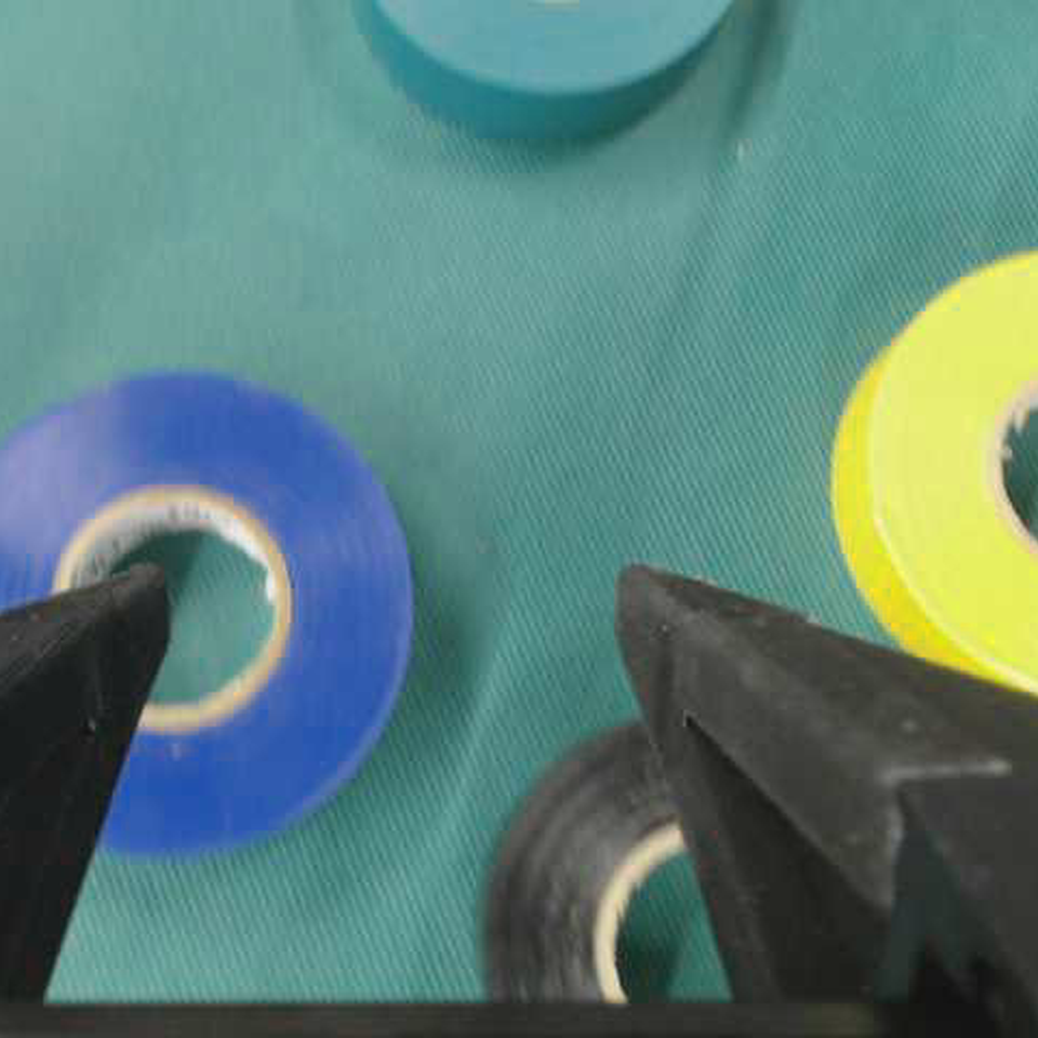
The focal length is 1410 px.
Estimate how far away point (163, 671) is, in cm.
22.7
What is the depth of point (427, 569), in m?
0.232
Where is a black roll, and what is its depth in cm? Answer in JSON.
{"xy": [580, 920], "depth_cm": 20.4}
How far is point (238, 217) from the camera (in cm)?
24.2
